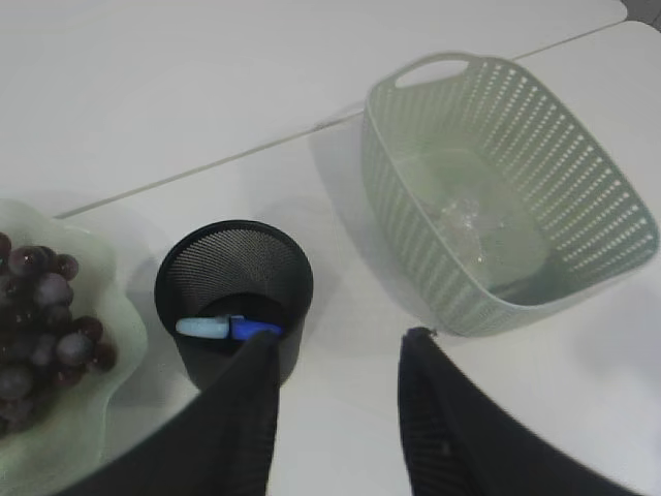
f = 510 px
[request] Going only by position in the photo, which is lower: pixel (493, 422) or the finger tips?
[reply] Pixel (493, 422).
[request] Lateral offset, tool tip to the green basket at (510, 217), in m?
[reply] 0.151 metres to the right.
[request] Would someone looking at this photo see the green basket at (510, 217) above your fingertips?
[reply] Yes.
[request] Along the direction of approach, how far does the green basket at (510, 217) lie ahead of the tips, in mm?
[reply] Roughly 316 millimetres.
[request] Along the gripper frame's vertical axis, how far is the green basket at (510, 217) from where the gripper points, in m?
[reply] 0.074 metres down.
